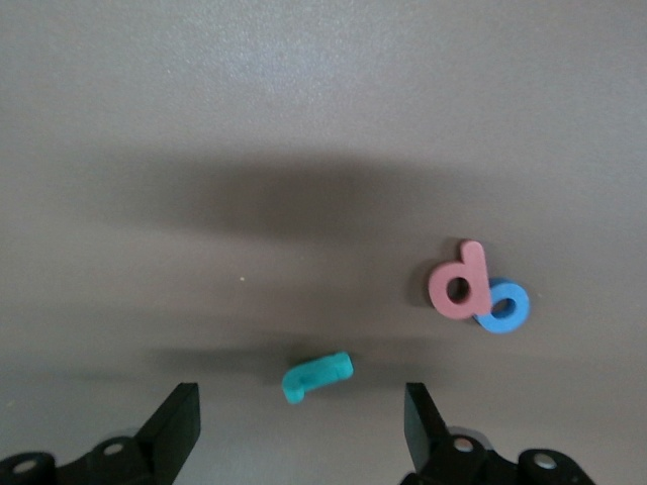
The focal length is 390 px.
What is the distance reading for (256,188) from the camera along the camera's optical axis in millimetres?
156

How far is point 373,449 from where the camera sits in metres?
0.20

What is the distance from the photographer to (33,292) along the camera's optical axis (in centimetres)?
16.1

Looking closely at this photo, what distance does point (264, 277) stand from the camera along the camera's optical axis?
6.57 inches

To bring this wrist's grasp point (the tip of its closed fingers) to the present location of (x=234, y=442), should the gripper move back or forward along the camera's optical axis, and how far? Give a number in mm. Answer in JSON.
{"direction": "forward", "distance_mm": 26}

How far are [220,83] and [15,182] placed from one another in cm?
8.8

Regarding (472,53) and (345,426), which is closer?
(472,53)

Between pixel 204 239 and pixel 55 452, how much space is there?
5.07 inches

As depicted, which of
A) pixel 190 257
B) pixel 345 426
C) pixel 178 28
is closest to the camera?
pixel 178 28

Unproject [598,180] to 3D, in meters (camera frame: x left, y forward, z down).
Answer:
(-0.116, 0.165, -0.028)

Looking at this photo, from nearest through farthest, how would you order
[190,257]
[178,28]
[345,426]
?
[178,28] → [190,257] → [345,426]

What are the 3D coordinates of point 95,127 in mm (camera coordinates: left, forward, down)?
(86, 145, -45)

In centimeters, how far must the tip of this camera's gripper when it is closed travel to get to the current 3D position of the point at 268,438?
4.5

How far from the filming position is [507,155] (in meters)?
0.16

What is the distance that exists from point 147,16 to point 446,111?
0.375ft

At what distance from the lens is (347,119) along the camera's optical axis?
15.1 cm

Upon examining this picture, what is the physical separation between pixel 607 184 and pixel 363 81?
0.11 meters

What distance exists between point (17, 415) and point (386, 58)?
22.2cm

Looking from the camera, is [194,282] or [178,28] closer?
[178,28]

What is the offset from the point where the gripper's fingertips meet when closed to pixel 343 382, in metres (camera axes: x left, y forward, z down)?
(-0.018, 0.021, 0.002)

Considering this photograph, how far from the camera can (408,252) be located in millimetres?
168

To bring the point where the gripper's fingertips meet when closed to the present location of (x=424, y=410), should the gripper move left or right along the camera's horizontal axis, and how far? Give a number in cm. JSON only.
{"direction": "right", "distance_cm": 4.2}

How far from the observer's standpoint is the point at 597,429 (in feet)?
0.67

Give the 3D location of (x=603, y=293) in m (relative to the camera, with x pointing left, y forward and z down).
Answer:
(-0.129, 0.182, 0.022)

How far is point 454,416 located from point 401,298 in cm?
7.3

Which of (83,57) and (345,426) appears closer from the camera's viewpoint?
(83,57)

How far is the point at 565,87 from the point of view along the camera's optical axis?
15.3 centimetres
